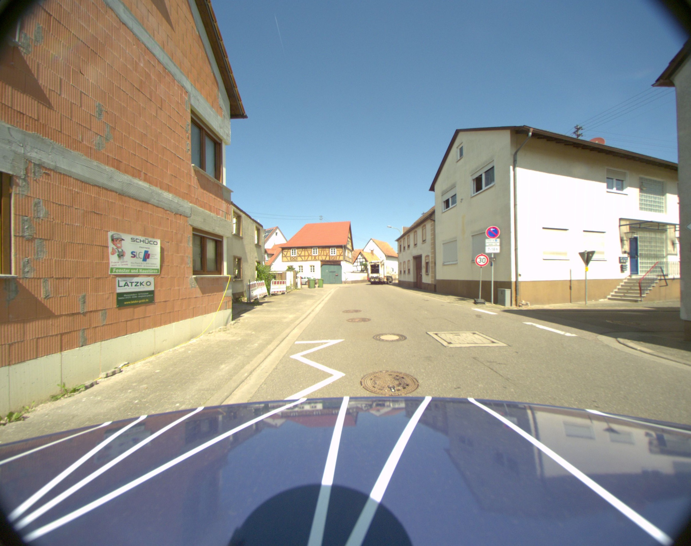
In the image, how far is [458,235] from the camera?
1526cm

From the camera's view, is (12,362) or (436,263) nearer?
(12,362)

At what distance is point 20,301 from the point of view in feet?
9.59

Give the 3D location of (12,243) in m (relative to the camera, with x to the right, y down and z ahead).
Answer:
(-3.94, -0.38, 2.86)

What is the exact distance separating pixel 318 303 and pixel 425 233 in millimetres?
12530

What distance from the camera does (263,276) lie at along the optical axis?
1795cm

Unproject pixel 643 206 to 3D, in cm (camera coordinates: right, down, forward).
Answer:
(1783, -417, 1456)

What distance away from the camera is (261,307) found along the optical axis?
1237 centimetres

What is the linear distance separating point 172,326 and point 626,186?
22.4 meters

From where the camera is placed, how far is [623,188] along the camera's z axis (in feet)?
45.5

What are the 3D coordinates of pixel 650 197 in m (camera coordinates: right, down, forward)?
(18.45, -4.72, 14.73)

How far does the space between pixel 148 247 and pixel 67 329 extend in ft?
6.12

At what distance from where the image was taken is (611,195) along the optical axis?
13.2m

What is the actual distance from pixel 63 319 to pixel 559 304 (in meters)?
16.7

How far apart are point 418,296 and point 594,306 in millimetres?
8750

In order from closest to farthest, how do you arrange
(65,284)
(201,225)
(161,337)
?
(65,284), (161,337), (201,225)

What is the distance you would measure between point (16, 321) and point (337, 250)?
37.9 metres

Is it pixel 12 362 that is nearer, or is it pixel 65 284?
pixel 12 362

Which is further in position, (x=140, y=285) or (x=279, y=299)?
(x=279, y=299)

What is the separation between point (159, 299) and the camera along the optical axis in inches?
197

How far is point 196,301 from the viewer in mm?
6109

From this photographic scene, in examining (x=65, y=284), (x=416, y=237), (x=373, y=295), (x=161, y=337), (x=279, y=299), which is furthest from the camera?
(x=416, y=237)

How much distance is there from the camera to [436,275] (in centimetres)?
1840
